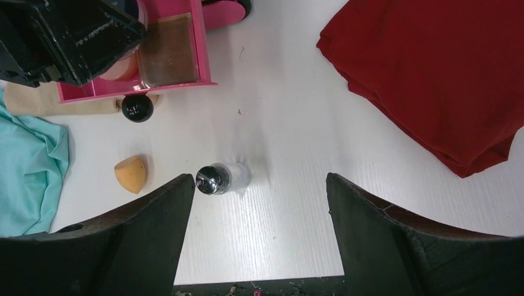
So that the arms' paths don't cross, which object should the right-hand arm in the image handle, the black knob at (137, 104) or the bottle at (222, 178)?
the bottle
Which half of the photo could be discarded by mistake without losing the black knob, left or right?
right
